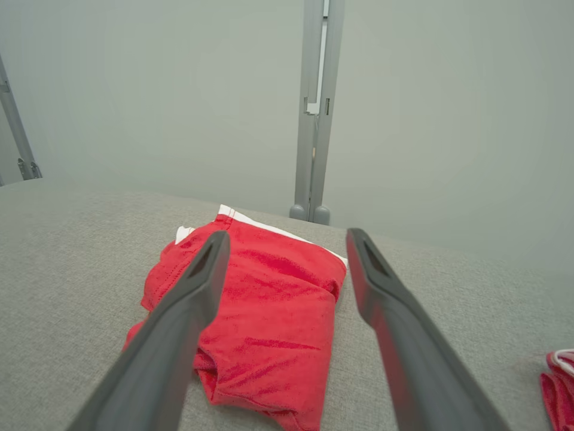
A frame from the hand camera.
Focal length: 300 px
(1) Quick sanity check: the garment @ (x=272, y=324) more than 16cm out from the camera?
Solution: Yes
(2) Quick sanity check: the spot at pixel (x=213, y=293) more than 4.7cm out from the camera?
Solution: Yes
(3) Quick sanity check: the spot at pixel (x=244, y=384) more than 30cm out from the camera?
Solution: No
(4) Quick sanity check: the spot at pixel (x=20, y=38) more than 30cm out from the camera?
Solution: Yes
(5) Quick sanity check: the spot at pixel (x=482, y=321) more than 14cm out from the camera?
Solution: Yes
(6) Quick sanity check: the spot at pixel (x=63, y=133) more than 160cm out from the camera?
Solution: No
